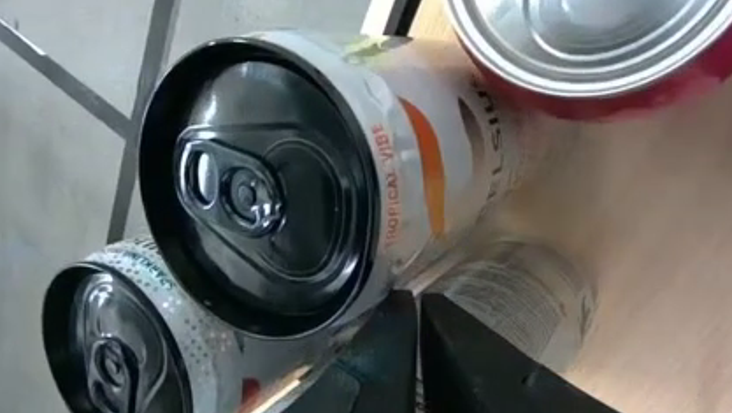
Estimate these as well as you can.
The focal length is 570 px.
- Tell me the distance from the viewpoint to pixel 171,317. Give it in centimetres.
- Estimated at 12.2 cm.
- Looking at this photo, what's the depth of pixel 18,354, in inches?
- Estimated at 94.8 in.
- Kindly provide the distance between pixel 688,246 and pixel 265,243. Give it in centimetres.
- Best guess: 17.0 cm.
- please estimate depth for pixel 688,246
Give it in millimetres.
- 205 mm from the camera.
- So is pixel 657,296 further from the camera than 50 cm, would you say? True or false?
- False.
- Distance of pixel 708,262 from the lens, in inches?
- It's about 8.0 in away.
